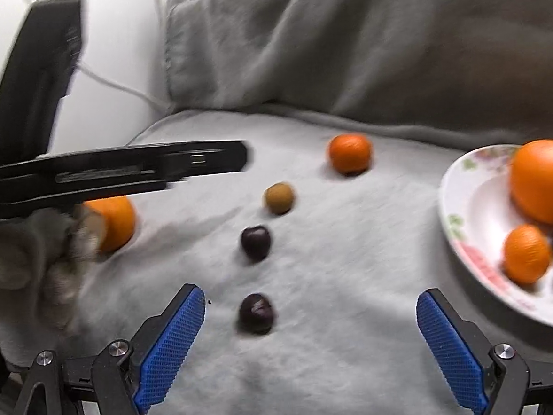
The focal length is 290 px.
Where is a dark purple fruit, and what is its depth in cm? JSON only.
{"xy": [255, 239], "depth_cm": 20.1}
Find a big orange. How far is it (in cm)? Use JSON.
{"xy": [550, 176], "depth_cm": 14.8}
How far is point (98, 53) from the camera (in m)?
0.318
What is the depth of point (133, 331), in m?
0.168
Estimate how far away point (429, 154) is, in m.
0.266
